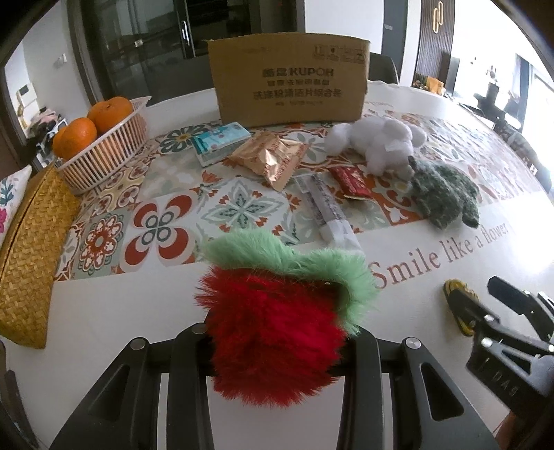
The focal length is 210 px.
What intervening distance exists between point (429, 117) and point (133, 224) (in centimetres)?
64.6

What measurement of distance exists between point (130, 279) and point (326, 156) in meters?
0.264

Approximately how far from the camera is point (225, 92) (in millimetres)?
244

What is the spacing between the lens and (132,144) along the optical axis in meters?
0.284

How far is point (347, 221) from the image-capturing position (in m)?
0.194

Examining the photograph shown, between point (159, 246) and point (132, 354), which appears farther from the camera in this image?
point (159, 246)

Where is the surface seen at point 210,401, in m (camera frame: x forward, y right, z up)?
(0.111, -0.045, -0.116)

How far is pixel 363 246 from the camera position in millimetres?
175

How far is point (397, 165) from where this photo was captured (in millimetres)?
201

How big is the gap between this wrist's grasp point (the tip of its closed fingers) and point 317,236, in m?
0.074

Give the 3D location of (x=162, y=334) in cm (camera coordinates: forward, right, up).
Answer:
(14.0, -8.9, -7.9)

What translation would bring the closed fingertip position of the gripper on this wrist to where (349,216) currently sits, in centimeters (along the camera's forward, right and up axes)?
(6.5, 7.2, 5.3)

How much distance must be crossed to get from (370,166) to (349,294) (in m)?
0.200

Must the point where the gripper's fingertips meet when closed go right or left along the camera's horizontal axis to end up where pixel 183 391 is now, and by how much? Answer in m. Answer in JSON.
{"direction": "left", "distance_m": 0.026}

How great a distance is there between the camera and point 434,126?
33.9 cm

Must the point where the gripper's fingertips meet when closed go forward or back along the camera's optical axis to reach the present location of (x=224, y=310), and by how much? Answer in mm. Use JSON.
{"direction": "back", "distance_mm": 62}

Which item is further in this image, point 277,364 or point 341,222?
point 341,222

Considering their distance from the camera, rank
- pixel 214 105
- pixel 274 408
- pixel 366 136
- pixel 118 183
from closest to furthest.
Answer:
pixel 274 408 < pixel 366 136 < pixel 118 183 < pixel 214 105

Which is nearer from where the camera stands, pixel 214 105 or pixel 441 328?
pixel 441 328

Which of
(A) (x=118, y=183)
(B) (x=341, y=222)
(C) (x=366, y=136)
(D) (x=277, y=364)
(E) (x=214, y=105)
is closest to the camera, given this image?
(D) (x=277, y=364)

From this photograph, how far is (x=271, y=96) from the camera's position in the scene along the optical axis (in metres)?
0.261

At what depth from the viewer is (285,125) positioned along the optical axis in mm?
306

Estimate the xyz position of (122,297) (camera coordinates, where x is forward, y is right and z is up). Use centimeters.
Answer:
(15.7, -14.3, -5.9)

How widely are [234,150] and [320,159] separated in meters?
0.110

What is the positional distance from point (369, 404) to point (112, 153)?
1.318 feet

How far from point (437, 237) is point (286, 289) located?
0.195m

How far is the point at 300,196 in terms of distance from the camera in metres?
0.213
